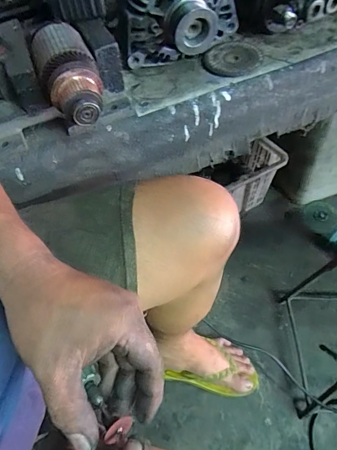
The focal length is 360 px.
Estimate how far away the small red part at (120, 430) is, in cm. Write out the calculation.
Endpoints: (130, 416), (108, 445)
Physical size ≈ 2.6 cm
Size in the image = √((130 − 108)² + (445 − 416)²) = 36 px
Distance from the camera = focal length × physical size ÷ size in the image = 360 × 2.6 ÷ 36 = 26.0 cm
